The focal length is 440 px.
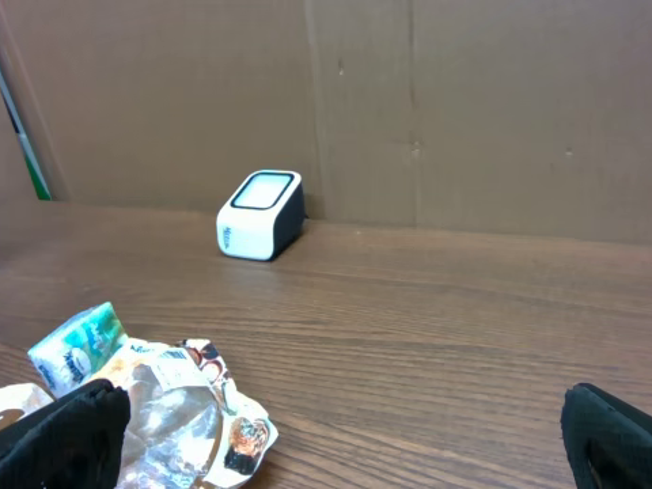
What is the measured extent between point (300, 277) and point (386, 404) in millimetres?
230

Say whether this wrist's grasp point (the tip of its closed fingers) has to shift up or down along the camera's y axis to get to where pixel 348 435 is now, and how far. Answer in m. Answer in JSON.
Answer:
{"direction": "down", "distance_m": 0.104}

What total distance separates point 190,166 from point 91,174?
26.9 cm

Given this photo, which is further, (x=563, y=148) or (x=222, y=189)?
(x=222, y=189)

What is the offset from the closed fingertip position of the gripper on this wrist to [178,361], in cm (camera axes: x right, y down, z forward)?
(-11.2, 5.0, 23.0)

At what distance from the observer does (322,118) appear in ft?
2.121

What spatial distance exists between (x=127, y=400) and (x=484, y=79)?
1.808ft

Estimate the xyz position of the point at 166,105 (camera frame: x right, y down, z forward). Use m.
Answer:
(-0.270, -0.237, 0.763)

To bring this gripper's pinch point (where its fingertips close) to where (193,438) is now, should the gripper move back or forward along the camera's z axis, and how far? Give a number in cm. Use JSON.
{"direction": "forward", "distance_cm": 20.2}

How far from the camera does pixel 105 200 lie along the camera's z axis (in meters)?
0.935

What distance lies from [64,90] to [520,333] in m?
0.895

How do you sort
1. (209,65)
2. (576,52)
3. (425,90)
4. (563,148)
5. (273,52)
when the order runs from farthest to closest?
1. (209,65)
2. (273,52)
3. (425,90)
4. (563,148)
5. (576,52)

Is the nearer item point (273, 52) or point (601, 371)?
point (601, 371)

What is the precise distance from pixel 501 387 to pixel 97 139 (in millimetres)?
845

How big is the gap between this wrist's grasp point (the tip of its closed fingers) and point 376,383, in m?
0.284

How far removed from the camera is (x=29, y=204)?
0.952 m

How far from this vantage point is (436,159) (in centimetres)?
59.9

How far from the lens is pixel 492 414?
0.320 metres

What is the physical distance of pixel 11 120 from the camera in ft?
3.200

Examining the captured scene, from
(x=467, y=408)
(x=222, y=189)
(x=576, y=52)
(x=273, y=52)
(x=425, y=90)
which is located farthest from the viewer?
(x=222, y=189)

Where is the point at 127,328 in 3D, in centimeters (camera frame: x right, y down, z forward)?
(-21.0, 8.8, 47.9)

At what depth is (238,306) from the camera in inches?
19.57

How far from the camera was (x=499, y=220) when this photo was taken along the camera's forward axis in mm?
597

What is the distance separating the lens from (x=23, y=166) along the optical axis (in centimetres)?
102.8

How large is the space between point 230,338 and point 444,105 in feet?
1.282

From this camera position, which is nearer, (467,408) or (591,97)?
(467,408)

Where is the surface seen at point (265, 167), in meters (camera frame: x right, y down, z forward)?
(-0.097, -0.125, 0.725)
